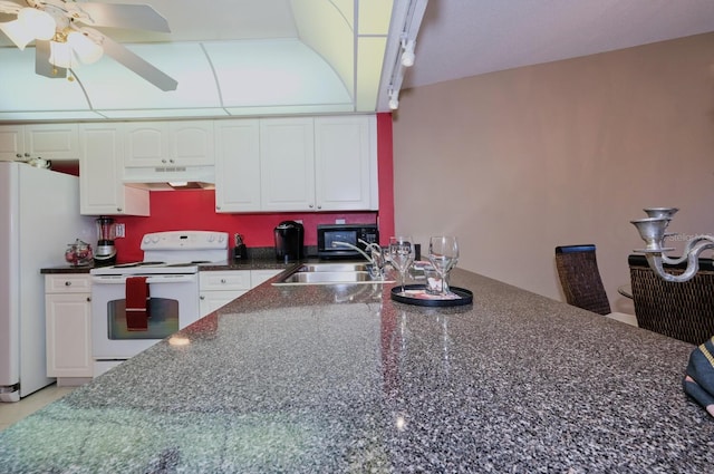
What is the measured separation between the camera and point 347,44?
1876 millimetres

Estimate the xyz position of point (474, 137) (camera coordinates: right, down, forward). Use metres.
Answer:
(1.01, -0.85, 2.81)

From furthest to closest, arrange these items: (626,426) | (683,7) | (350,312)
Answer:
(683,7)
(350,312)
(626,426)

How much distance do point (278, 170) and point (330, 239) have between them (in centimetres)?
75

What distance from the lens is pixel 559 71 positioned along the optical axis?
2645 millimetres

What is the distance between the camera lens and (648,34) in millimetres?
2348

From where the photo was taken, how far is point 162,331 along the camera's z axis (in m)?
2.37

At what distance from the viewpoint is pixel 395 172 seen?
2.92m

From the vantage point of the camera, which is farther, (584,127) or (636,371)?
(584,127)

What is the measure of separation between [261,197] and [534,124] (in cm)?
236

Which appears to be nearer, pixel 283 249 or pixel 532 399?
pixel 532 399

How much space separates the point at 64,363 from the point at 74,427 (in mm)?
2920

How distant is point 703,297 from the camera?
1.12 m

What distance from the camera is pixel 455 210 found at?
9.34 feet

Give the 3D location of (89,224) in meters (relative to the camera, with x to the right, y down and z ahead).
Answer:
(-2.37, -0.11, 2.92)

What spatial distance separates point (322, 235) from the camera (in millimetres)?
2756

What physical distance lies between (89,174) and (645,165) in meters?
4.44

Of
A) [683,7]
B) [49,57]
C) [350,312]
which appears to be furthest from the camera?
[683,7]

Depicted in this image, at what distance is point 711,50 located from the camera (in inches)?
92.7

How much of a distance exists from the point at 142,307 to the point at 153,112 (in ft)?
5.10

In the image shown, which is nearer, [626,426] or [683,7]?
[626,426]

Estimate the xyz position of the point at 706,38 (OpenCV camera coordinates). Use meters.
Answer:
(2.51, -1.43, 2.37)

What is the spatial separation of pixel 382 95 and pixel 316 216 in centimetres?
122
